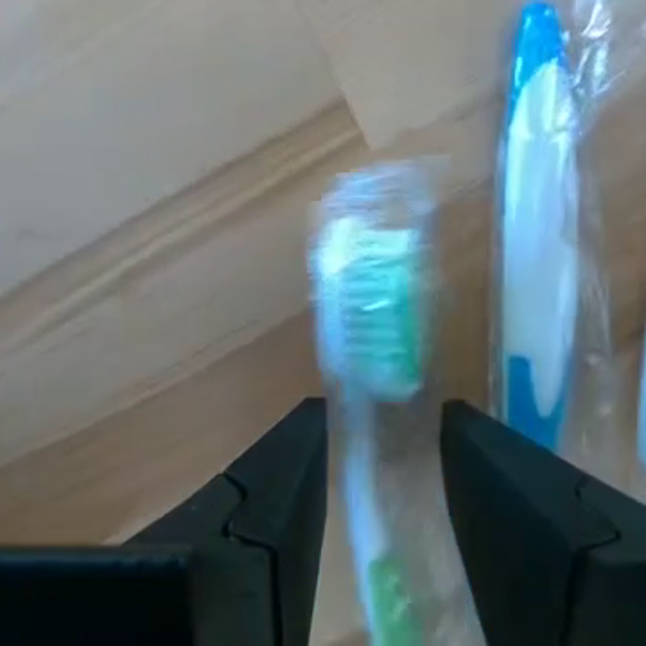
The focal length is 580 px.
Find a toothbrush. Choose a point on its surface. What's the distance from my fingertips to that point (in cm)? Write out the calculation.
Where the fingertips would meet: pixel (379, 430), depth: about 11.0 cm
Toothbrush: pixel (539, 178), depth: about 10.2 cm
Ahead = object depth - fingertip depth = 10.2 - 11.0 = -0.8 cm
Right of the fingertips: about 2.8 cm
Down from the fingertips: about -4.5 cm
Total distance = sqrt(ahead^2 + right^2 + down^2) = sqrt((-0.8)^2 + 2.8^2 + (-4.5)^2) = 5.4 cm
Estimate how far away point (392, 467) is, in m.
0.12
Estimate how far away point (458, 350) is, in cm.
11.5
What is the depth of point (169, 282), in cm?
11.5
